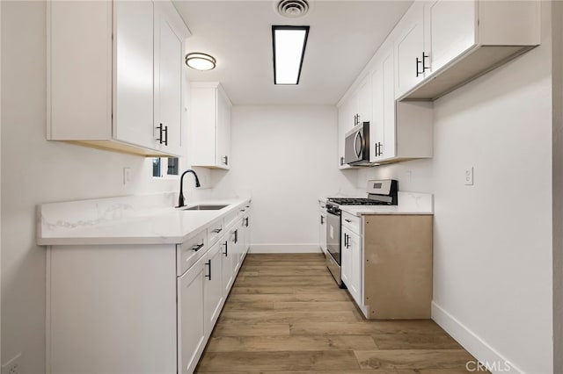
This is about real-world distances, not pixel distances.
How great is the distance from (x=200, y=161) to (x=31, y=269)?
2332 millimetres

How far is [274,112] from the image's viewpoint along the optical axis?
4.41m

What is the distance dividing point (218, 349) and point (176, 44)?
2.24 m

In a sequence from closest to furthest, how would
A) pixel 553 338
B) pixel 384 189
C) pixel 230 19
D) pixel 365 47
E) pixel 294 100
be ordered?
pixel 553 338 < pixel 230 19 < pixel 365 47 < pixel 384 189 < pixel 294 100

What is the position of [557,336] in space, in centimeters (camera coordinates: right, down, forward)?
(128, 70, 124)

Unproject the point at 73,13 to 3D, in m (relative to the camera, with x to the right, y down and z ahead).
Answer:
(-1.00, -0.84, 1.29)

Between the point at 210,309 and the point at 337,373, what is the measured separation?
0.90 meters

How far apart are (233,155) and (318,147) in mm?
1403

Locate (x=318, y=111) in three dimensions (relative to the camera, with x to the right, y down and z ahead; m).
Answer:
(0.61, -1.26, 4.43)

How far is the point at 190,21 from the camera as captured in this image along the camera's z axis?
2127 millimetres

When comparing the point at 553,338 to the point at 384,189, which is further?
the point at 384,189

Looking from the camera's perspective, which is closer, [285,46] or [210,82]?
[285,46]

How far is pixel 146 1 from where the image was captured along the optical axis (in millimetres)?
1586

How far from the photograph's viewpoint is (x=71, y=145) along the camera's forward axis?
1446mm

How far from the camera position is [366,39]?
2.39 m

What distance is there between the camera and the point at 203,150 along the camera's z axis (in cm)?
342

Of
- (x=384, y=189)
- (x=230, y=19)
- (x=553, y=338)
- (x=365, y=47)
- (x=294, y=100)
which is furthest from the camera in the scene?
(x=294, y=100)

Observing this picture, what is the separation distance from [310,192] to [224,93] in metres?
2.01

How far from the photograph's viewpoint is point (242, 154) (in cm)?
440

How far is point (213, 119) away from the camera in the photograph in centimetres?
343

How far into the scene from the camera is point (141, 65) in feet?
5.05

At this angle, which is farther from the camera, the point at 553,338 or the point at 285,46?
the point at 285,46

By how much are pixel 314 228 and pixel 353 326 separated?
234 cm
